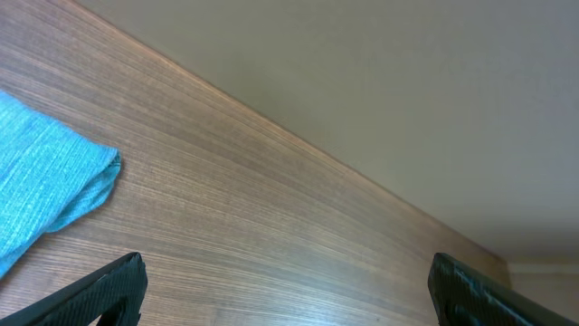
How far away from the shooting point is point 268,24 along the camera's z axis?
32.5 centimetres

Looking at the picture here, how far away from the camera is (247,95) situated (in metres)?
0.436

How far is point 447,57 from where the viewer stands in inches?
12.45

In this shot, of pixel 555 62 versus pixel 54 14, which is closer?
pixel 555 62

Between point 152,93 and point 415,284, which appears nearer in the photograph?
point 152,93

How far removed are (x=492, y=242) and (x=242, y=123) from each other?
29.48 inches

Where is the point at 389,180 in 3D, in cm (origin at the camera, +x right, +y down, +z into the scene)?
(19.7, 3.4, 58.6)

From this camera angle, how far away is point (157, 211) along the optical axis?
1.088 ft

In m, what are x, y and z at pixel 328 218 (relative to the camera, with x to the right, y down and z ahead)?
(0.064, 0.092, 0.494)

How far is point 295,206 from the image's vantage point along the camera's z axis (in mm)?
458

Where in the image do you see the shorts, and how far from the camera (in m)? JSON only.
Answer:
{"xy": [45, 196], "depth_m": 0.238}

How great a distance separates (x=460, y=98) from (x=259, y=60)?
257mm

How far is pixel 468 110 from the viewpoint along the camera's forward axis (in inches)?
15.00

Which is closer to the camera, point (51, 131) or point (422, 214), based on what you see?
point (51, 131)

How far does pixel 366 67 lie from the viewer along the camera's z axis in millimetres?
350

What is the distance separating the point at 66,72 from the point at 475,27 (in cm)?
42.6

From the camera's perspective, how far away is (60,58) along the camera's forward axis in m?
0.318

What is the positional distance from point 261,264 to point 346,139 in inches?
9.42
